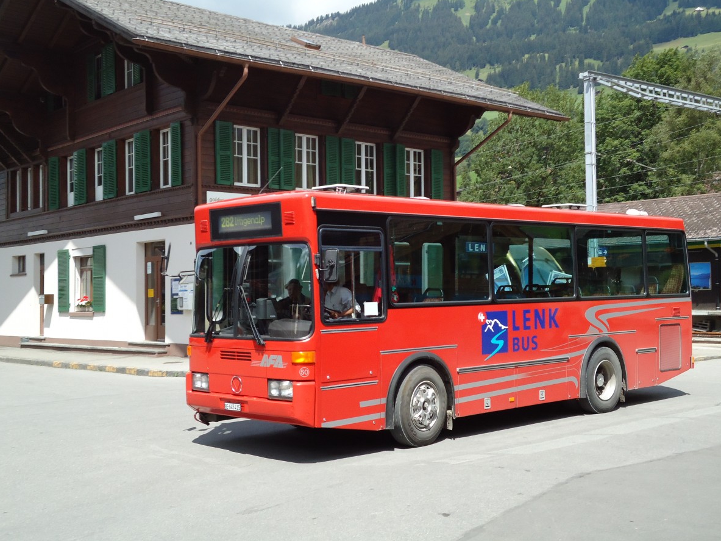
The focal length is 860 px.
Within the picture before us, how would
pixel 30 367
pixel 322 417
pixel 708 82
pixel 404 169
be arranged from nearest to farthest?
pixel 322 417, pixel 30 367, pixel 404 169, pixel 708 82

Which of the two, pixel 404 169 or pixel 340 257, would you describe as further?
pixel 404 169

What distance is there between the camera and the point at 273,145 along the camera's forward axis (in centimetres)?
2299

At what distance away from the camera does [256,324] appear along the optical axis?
29.2 ft

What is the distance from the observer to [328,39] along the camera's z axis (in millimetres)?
30576

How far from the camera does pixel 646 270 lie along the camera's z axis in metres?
13.1

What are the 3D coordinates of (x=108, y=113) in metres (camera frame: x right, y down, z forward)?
(-7.40, -4.61, 25.41)

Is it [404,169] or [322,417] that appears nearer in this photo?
[322,417]

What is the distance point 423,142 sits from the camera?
27.1 meters

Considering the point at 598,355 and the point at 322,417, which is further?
the point at 598,355

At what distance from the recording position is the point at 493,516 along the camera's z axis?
6.33 meters

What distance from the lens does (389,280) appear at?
934 centimetres

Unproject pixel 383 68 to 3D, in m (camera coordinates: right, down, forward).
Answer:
(0.66, -5.92, 25.36)

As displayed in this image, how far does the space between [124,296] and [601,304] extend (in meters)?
16.0

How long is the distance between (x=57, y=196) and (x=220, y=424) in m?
18.8

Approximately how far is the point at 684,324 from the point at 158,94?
1527 centimetres

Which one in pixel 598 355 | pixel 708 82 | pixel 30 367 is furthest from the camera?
pixel 708 82

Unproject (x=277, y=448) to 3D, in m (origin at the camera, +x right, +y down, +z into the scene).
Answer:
(-0.92, 1.97, 9.56)

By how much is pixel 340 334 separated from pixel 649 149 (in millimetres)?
52335

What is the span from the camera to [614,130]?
5820cm

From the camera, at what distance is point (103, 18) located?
2016 centimetres

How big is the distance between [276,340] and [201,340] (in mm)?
1169

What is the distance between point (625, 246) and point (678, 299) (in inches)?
64.1
